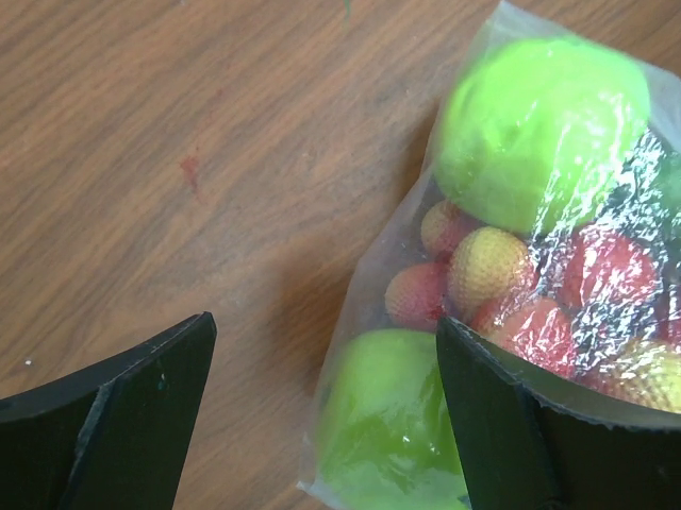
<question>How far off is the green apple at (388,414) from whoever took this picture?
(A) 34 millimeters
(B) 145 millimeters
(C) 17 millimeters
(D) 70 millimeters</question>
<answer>(B)</answer>
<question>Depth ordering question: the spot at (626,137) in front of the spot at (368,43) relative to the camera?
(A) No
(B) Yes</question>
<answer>(B)</answer>
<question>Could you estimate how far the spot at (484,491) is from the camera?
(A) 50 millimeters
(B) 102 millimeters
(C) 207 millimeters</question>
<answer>(B)</answer>
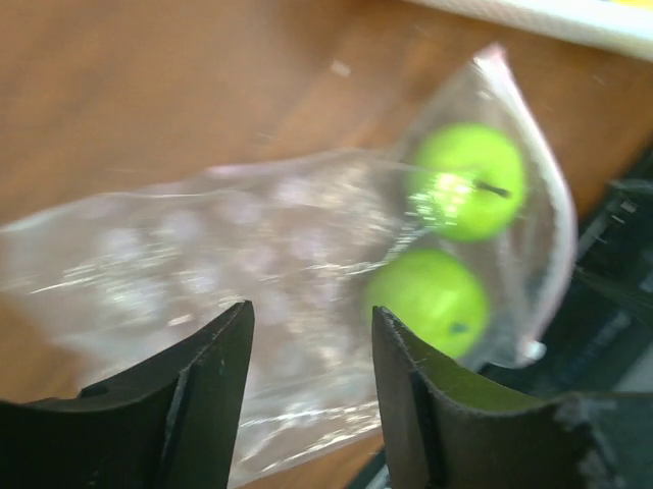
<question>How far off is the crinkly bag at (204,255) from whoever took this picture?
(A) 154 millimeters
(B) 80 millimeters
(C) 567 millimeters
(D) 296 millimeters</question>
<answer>(D)</answer>
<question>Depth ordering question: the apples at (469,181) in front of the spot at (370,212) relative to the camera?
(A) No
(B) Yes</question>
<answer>(B)</answer>
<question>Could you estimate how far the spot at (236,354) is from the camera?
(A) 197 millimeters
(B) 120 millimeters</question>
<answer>(B)</answer>
